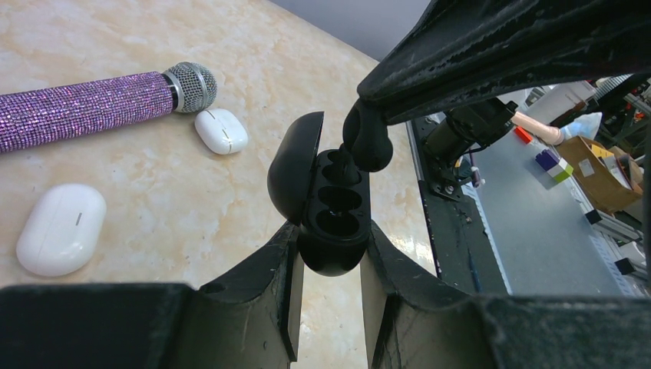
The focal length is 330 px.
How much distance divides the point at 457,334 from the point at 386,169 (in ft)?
1.446

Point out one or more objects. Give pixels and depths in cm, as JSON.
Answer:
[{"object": "black charging case", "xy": [335, 219], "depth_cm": 11.5}, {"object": "black earbud", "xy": [367, 138], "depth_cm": 9.7}, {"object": "purple glitter microphone", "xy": [92, 108], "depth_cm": 26.2}]

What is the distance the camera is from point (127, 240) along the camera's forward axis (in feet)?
0.818

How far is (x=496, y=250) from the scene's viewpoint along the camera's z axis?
0.489 m

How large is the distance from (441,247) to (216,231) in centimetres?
28.7

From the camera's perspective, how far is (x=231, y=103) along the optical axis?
1.308ft

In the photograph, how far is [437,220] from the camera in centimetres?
46.4

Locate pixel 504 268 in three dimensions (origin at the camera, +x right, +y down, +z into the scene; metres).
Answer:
(0.250, 0.121, 0.473)

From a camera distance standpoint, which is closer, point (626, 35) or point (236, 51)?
point (626, 35)

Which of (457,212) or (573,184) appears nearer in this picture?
(457,212)

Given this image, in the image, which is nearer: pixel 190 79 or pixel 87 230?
pixel 87 230

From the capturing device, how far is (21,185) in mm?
236

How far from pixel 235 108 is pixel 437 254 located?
30.8 cm

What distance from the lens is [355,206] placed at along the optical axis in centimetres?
12.5

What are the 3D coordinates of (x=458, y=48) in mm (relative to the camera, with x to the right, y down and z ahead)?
(32, -34, 82)

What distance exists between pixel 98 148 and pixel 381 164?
282 millimetres

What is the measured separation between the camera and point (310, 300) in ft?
0.971

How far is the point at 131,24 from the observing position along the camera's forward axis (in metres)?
0.395
